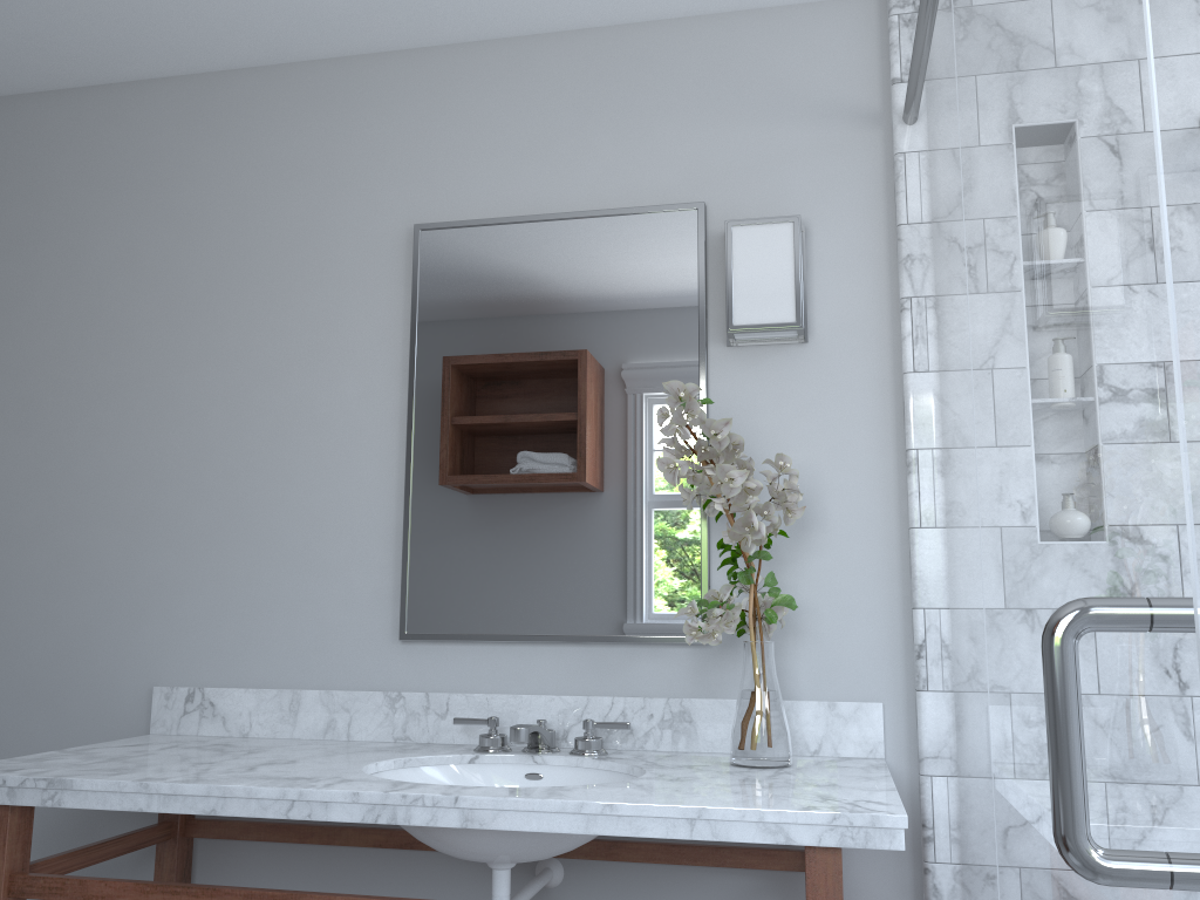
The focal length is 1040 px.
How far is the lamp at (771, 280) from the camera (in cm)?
225.6
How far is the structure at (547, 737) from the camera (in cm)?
215.4
